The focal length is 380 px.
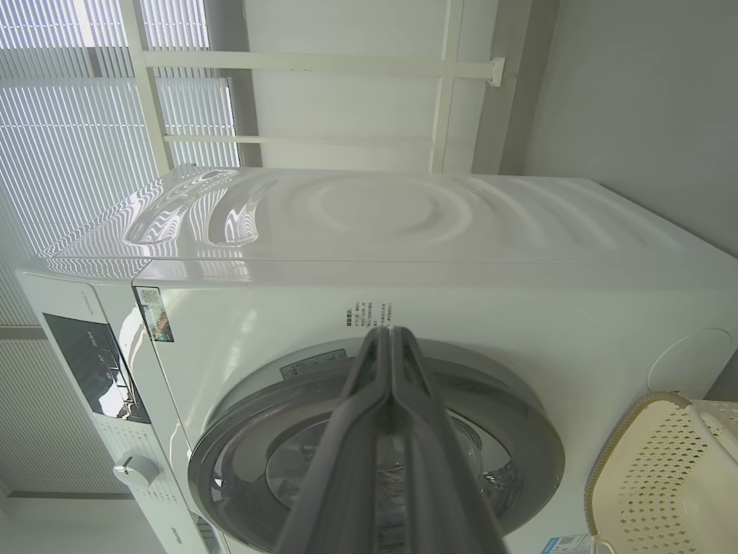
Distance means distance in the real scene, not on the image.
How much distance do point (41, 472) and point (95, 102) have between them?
1985mm

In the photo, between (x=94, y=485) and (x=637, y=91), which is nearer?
(x=637, y=91)

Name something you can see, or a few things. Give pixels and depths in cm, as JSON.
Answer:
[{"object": "code sticker", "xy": [154, 314], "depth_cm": 38.5}]

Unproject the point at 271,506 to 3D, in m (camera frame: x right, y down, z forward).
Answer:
(-0.138, 0.323, 0.505)

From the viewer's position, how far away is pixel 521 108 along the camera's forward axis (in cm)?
105.1

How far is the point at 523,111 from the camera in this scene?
1054mm

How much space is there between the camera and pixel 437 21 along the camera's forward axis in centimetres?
112.2

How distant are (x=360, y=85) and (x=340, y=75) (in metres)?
0.066

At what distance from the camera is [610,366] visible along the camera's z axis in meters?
0.429

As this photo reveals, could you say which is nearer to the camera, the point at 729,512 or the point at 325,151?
the point at 729,512

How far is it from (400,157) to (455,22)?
1.284 feet

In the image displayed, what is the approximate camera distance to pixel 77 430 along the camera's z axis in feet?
5.945

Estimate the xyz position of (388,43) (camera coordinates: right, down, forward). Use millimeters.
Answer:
(56, -681, 1149)

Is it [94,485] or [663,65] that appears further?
[94,485]

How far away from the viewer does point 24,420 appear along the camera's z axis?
1786 mm

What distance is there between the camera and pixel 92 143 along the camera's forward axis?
1295 mm

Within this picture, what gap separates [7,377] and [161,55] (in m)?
1.632

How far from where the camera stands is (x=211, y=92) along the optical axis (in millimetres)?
1193
